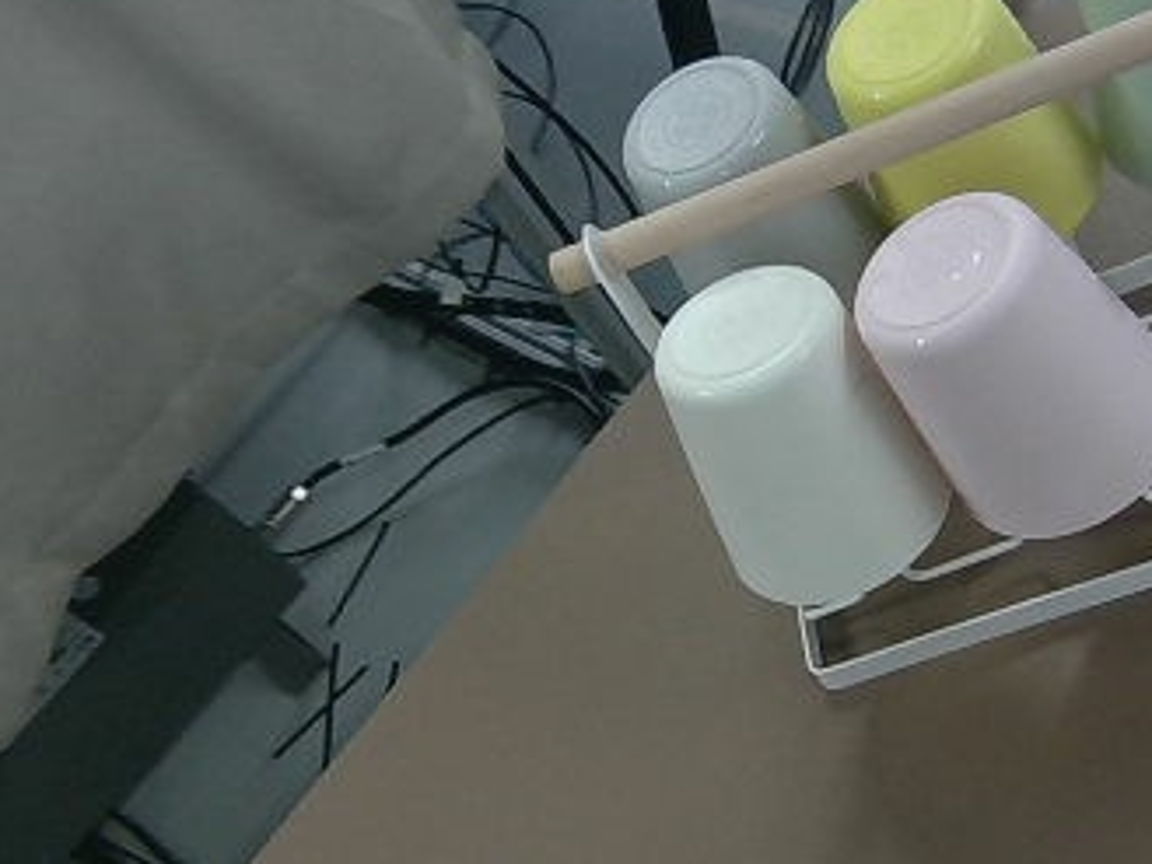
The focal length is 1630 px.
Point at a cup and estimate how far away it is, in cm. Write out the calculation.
Pixel: (1031, 376)
Edges: (888, 238), (1136, 499)
Size in the image = √((1136 - 888)² + (499 - 238)²) = 360 px
True size ≈ 10.3 cm
Depth = focal length · true size / size in the image = 1630 · 10.3 / 360 = 46.6 cm
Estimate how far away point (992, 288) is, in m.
0.429
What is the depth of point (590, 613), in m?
0.649
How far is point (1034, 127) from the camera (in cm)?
49.0
